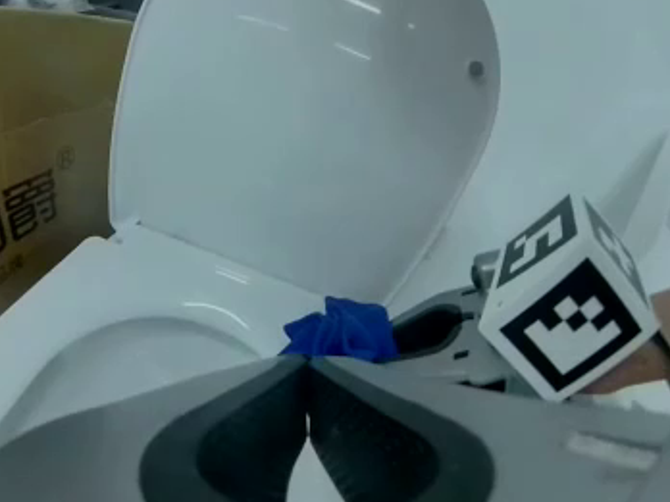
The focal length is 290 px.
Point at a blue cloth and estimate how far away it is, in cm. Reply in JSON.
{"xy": [355, 329], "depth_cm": 20.6}
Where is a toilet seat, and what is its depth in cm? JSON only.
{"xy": [307, 100], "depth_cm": 26.2}
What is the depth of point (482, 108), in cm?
24.1
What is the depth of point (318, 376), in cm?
9.5
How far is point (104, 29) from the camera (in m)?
0.308
